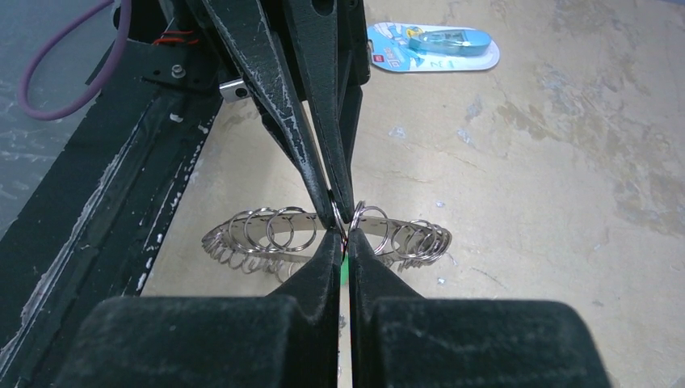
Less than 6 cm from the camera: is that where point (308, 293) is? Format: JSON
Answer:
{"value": false}
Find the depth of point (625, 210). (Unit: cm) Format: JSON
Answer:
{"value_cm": 34.1}
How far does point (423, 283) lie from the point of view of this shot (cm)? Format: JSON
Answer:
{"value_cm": 28.9}
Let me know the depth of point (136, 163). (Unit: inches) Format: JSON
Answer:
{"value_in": 12.0}
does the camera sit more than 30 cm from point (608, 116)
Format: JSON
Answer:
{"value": true}
